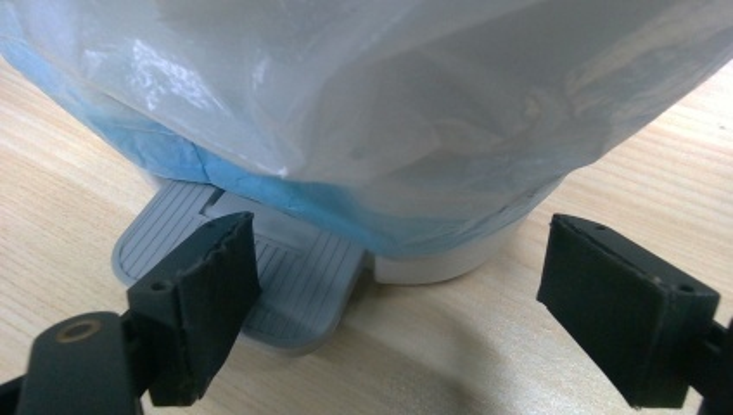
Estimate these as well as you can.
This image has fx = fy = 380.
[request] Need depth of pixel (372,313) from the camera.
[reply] 4.9 in from the camera.
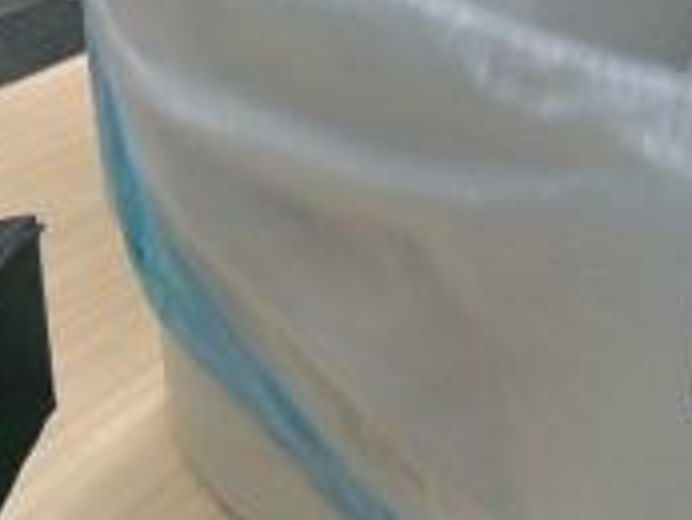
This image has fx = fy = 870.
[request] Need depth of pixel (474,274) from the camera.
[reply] 6.3 in from the camera.
